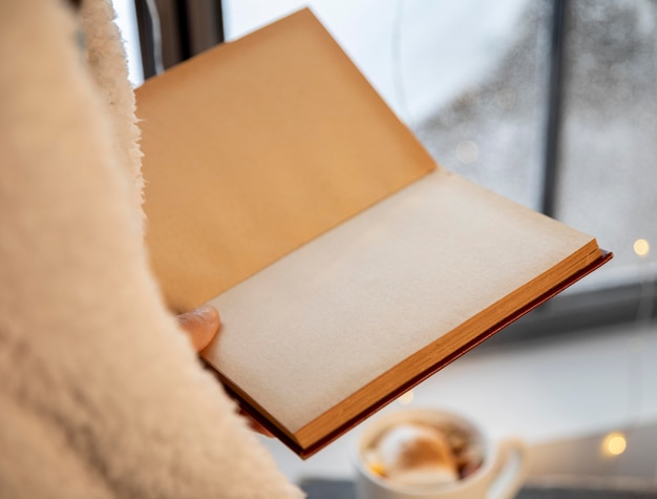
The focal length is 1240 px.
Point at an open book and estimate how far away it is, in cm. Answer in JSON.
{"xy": [325, 232], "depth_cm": 73.0}
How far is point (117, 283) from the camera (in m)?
0.442
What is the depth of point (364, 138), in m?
0.760
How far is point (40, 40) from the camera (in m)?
0.415
